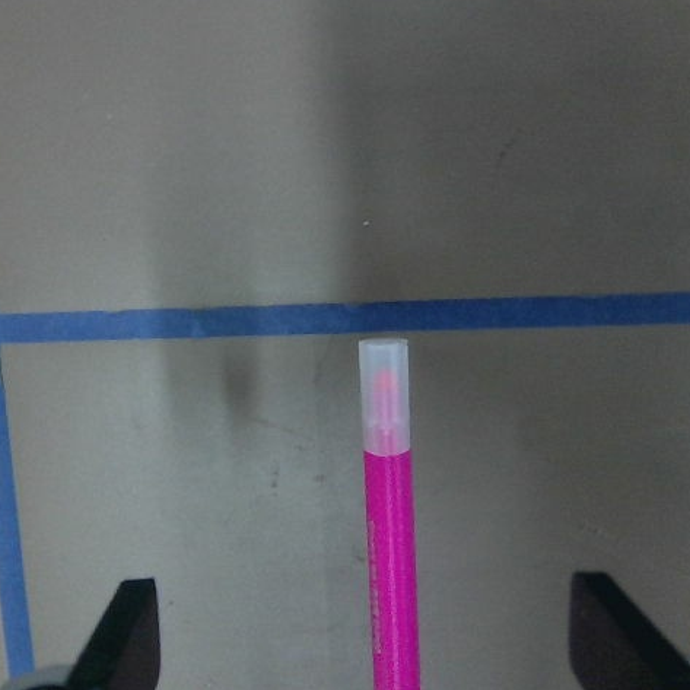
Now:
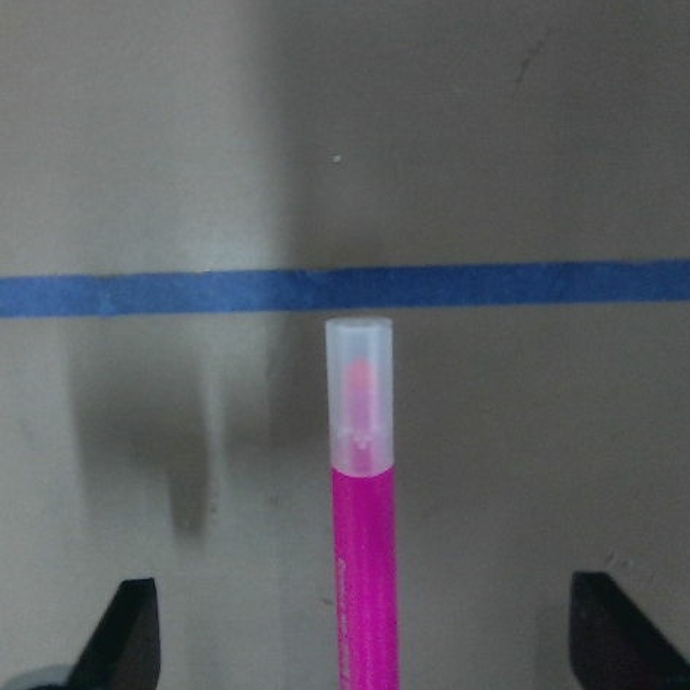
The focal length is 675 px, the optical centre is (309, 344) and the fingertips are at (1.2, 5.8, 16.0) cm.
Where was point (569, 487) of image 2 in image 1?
[549, 469]
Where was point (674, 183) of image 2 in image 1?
[618, 238]
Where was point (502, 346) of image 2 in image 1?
[492, 360]
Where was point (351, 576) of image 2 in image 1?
[379, 533]
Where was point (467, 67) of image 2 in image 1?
[459, 157]
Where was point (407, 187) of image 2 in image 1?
[419, 242]
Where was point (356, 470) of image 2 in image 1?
[382, 451]
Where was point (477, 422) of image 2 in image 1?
[475, 417]
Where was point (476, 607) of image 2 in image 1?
[480, 562]
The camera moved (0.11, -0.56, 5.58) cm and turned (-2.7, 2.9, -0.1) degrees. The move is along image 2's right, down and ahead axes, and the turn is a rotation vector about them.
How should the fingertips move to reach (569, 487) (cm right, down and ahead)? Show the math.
In image 1: (549, 469)
Lens distortion: small
Without the rotation = (549, 469) rotated by (2.7, -2.9, 0.1) degrees = (509, 435)
Parallax in x = 509 - 569 = -60 px
Pixels from centre = 509 - 309 = 200 px
Depth = (focal length * move right - pixels from centre * move ahead) / parallax = (675 * 0.11 - 200 * 5.58) / (-60) = (74.25 - 1116) / (-60) = -1041.75 / (-60) = 17.4 cm
Right of the camera = (x - centre x) * depth / focal length = (569 - 309) * 17.4 / 675 = 6.7 cm
Down from the camera = (y - centre y) * depth / focal length = (487 - 344) * 17.4 / 675 = 3.7 cm
Offset = (right, down, depth) - fingertips = (6.7, 3.7, 17.4) - (1.2, 5.8, 16.0) = (5.5, -2.1, 1.4) cm
Between the fingers? no
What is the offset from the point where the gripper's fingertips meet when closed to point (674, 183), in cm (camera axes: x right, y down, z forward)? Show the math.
In image 1: (618, 238)
Lens distortion: small
Without the rotation = (618, 238) rotated by (2.7, -2.9, 0.1) degrees = (580, 208)
Parallax in x = 580 - 674 = -94 px
Pixels from centre = 580 - 309 = 271 px
Depth = (focal length * move right - pixels from centre * move ahead) / parallax = (675 * 0.11 - 271 * 5.58) / (-94) = (74.25 - 1512.18) / (-94) = -1437.93 / (-94) = 15.3 cm
Right of the camera = (x - centre x) * depth / focal length = (674 - 309) * 15.3 / 675 = 8.3 cm
Down from the camera = (y - centre y) * depth / focal length = (183 - 344) * 15.3 / 675 = -3.6 cm
Offset = (right, down, depth) - fingertips = (8.3, -3.6, 15.3) - (1.2, 5.8, 16.0) = (7.1, -9.4, -0.7) cm
Between the fingers? no
